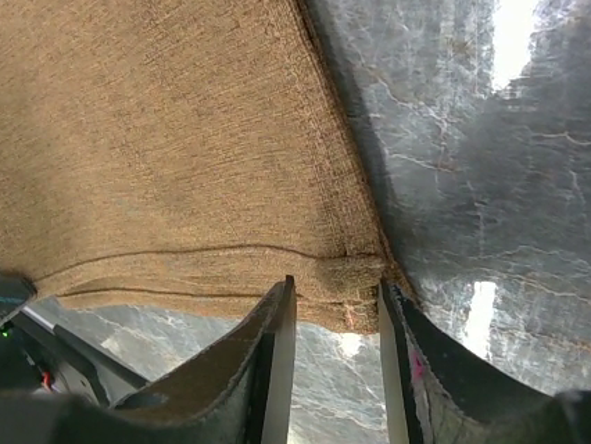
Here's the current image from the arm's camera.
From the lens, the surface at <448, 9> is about 11 centimeters away.
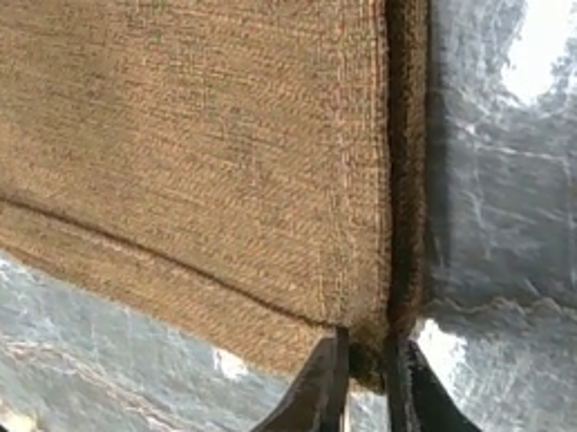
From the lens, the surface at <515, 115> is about 12 centimeters away.
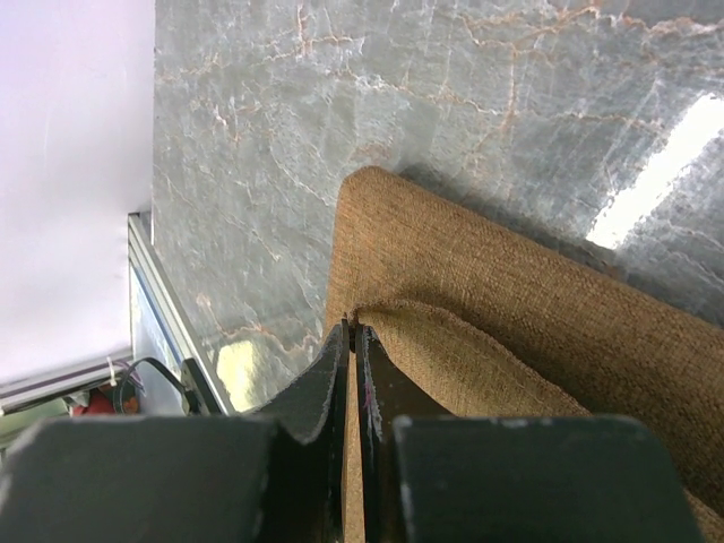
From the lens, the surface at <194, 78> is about 31 centimeters away.
